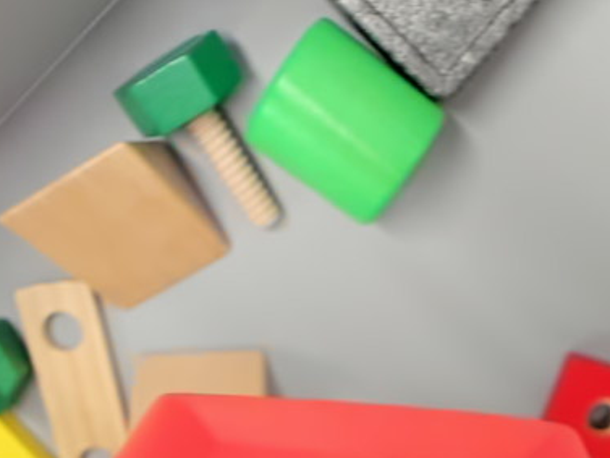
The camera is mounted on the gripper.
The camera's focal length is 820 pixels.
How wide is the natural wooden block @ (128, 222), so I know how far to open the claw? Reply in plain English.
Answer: My estimate is 4.7 cm.
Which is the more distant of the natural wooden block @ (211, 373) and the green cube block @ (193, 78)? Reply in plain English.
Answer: The natural wooden block is further away.
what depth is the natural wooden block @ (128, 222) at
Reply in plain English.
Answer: The natural wooden block @ (128, 222) sits about 25.3 cm away.
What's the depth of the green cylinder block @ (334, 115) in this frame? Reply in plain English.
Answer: It's about 22.8 cm away.
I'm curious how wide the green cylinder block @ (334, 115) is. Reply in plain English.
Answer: It measures about 4.5 cm.
